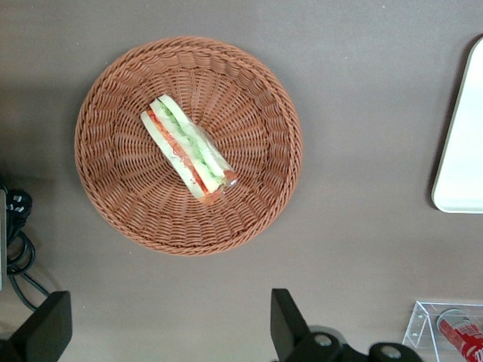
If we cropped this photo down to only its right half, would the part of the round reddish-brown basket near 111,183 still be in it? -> no
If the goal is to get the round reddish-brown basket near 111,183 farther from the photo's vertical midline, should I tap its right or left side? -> right
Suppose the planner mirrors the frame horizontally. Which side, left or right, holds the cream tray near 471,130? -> left
